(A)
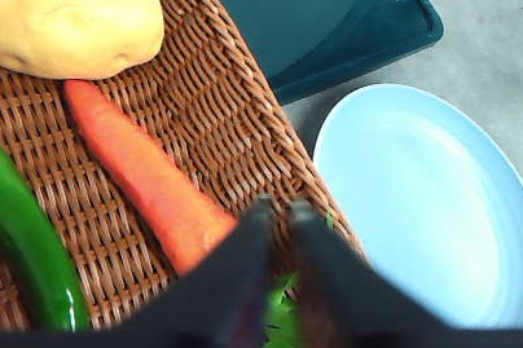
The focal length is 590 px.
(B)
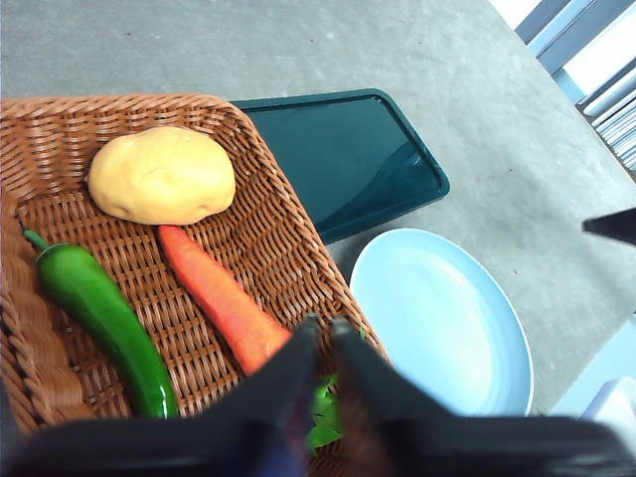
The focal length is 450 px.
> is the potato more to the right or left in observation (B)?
Left.
